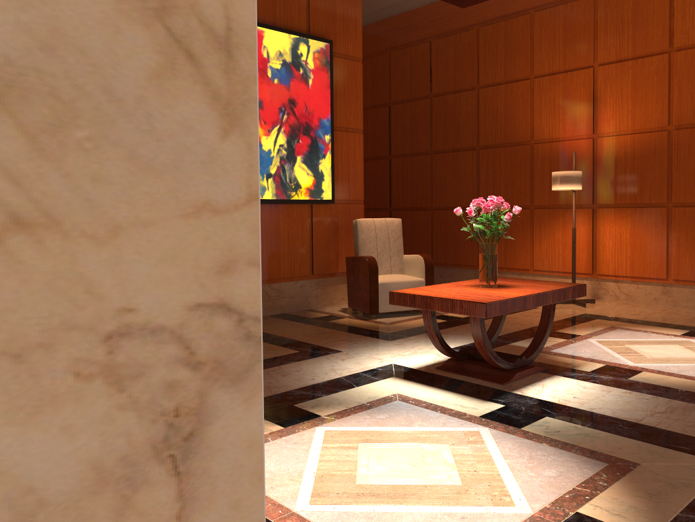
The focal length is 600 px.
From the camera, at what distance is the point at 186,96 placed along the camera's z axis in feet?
0.86

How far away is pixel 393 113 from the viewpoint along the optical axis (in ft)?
29.9

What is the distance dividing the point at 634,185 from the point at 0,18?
7148 millimetres

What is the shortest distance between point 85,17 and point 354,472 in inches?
94.2

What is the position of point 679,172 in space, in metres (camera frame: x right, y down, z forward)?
(3.44, -0.66, 6.22)

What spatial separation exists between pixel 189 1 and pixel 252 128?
6 centimetres

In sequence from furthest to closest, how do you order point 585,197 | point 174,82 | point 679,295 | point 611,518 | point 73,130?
point 585,197 > point 679,295 > point 611,518 > point 174,82 > point 73,130

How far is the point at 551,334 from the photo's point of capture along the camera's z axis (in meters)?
4.99

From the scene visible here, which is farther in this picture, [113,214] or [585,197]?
[585,197]

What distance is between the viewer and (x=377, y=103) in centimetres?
937

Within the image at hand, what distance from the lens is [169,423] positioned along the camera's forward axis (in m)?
0.26

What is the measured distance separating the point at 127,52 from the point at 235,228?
9cm

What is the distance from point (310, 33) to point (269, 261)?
242 cm

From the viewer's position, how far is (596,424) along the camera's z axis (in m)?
2.90

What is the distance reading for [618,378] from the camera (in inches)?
144

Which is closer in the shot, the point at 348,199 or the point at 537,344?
the point at 537,344

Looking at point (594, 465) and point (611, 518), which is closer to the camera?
point (611, 518)

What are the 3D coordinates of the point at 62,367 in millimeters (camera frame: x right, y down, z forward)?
(-108, 50, 229)

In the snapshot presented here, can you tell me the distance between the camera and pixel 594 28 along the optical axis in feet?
22.4

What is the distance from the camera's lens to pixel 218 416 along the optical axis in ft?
0.90

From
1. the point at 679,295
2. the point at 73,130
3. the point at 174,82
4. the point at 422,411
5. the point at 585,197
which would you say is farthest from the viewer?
the point at 585,197

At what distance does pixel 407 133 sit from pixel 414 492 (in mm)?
7195

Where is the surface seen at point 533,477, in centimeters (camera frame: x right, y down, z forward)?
(72, 93, 233)
